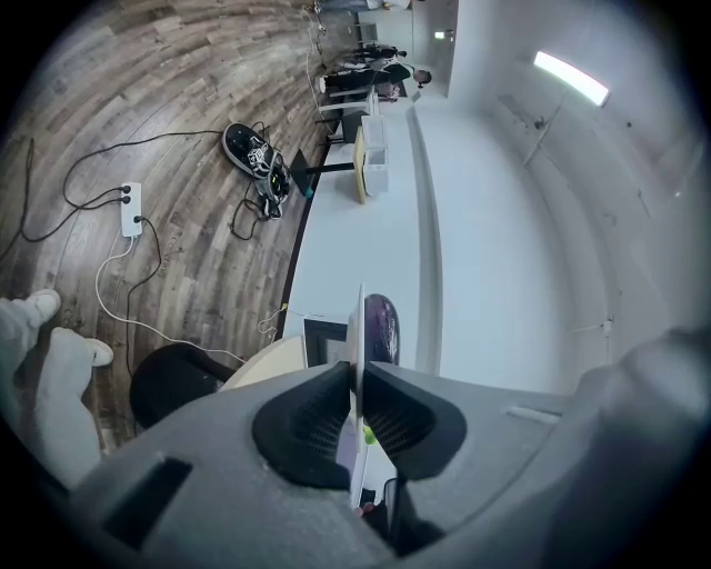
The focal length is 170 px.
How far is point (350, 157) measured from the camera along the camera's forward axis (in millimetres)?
2086

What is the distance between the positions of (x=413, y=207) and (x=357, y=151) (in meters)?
0.832

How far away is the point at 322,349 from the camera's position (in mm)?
530

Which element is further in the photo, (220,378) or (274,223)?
(274,223)

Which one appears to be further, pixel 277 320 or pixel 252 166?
pixel 277 320

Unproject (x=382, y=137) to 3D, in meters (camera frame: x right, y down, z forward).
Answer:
(0.289, -1.546, 1.461)

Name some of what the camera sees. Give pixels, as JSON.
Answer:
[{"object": "eggplant", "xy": [381, 328]}]

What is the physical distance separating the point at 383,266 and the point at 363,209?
2.365 feet

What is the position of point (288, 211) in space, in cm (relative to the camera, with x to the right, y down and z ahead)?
(-70.4, -72.8, 161.0)

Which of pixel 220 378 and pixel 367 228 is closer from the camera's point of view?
pixel 220 378

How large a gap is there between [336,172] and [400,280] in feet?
5.591

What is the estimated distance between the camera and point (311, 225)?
1.845 metres

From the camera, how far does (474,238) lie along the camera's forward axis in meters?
1.378

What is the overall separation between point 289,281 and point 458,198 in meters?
2.012

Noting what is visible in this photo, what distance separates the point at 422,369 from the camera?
49.72 inches

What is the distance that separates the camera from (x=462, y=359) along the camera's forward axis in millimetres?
1109

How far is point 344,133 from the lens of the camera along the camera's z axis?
181.0 centimetres

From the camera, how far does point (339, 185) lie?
6.444 feet
